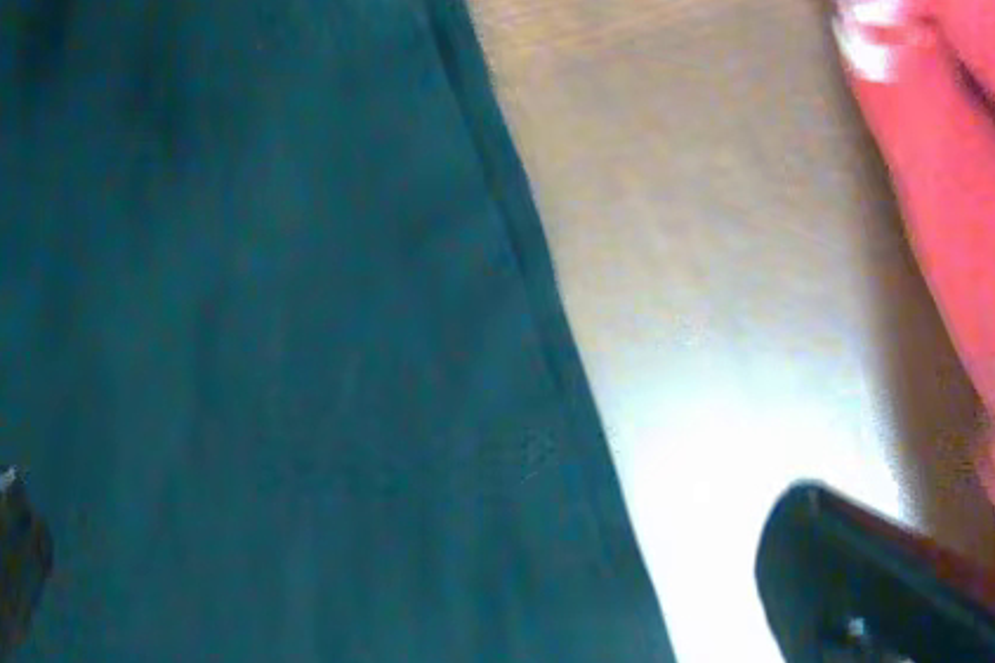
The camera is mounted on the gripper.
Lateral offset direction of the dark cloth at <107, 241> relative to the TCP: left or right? Left
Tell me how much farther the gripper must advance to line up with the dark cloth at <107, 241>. 12.1 cm
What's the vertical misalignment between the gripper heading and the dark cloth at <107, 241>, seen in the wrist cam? Up 0.6 cm
